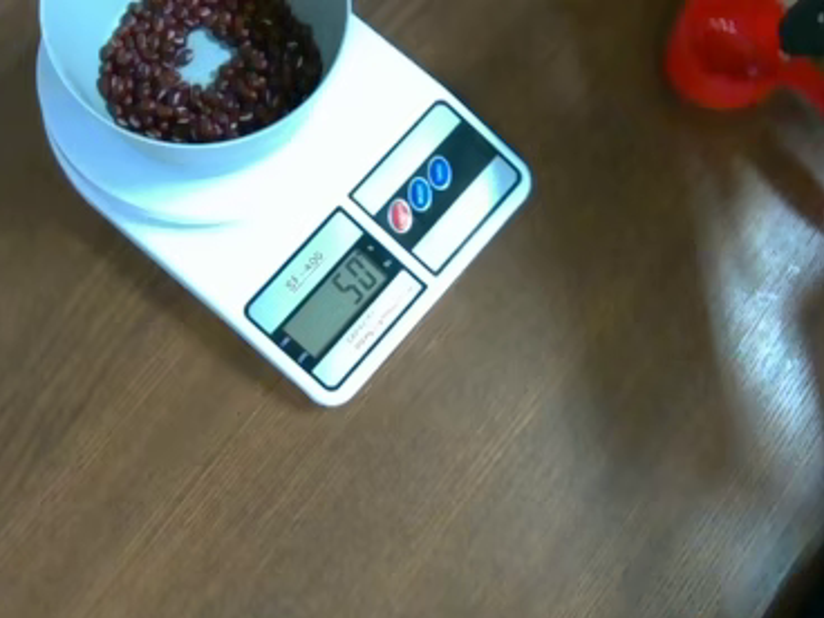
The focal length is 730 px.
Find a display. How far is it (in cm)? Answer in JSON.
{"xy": [354, 283], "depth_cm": 33.3}
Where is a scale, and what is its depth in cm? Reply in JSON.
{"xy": [368, 209], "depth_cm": 33.7}
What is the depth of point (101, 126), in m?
0.295
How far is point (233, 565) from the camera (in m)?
0.329
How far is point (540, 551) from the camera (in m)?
0.336
